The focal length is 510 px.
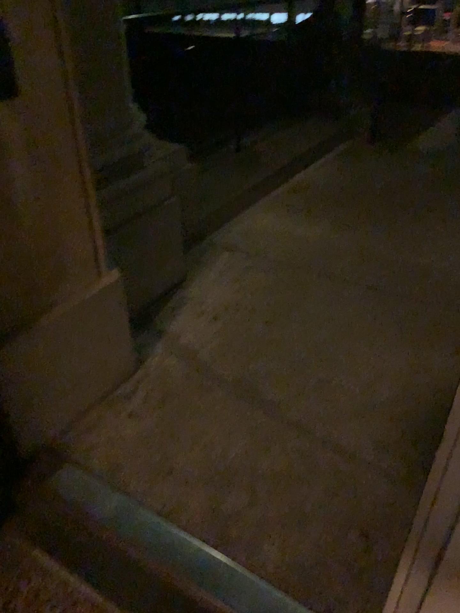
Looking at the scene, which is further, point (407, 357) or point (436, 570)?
point (407, 357)

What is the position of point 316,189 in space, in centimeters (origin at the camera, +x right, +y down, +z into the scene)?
(66, -84, 388)

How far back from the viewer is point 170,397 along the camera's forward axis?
6.62 ft

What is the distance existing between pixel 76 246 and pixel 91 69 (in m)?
0.78

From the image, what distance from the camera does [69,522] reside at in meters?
1.54

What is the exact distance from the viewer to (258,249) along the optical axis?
10.0 feet

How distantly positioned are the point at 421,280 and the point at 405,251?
0.33 metres

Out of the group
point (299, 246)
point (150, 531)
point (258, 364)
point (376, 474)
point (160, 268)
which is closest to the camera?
point (150, 531)

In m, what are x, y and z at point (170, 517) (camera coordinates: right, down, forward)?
(-0.18, 0.67, 1.56)

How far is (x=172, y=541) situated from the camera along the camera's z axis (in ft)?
4.83

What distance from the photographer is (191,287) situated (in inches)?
106

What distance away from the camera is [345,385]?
2066 mm

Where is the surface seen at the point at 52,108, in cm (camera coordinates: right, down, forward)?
(-51, -55, 147)

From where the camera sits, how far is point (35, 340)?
1610mm

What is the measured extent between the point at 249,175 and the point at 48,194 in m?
2.42

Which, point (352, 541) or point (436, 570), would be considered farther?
point (352, 541)

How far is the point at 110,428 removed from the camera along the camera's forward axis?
1.88 m

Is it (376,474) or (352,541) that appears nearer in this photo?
(352,541)

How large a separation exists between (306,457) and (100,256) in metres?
1.01

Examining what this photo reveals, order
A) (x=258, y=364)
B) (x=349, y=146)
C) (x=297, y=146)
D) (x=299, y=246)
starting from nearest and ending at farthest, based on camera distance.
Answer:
(x=258, y=364), (x=299, y=246), (x=297, y=146), (x=349, y=146)

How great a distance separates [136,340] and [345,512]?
3.88 ft

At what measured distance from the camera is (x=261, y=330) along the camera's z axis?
238 cm

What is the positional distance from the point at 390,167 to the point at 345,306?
2225 mm
